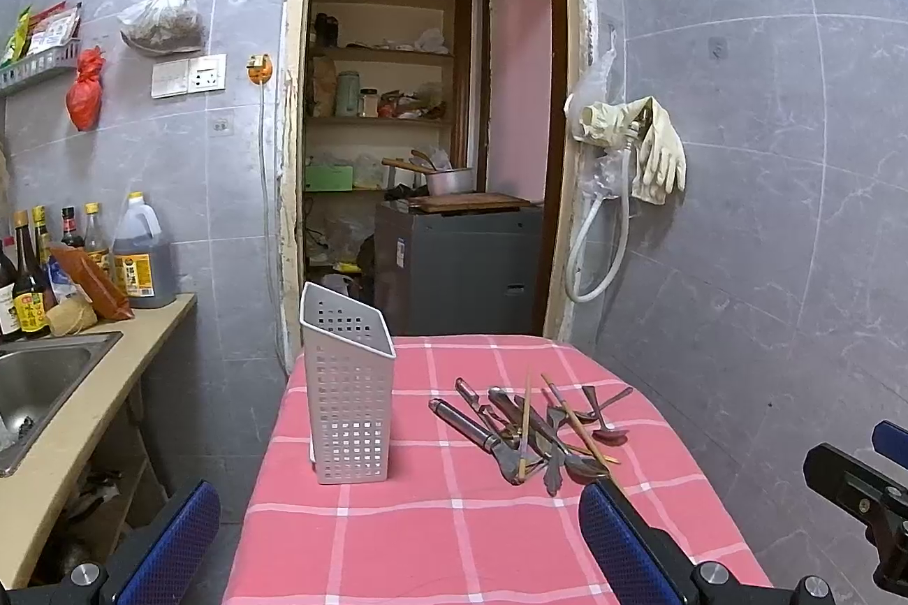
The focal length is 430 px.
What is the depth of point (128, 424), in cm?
86.4
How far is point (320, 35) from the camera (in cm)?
168.6
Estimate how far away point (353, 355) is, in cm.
34.4
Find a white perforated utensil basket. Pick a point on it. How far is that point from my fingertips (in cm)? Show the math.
Where the fingertips would meet: pixel (400, 471), depth ≈ 13.1 cm
White perforated utensil basket: pixel (347, 343), depth ≈ 33.7 cm
Forward = object depth - fingertip depth = 33.7 - 13.1 = 20.6 cm
Right of the fingertips ≈ -4.2 cm
Down from the fingertips ≈ -4.7 cm
Distance = √(forward² + right² + down²) = √(20.6² + (-4.2)² + (-4.7)²) = 21.5 cm
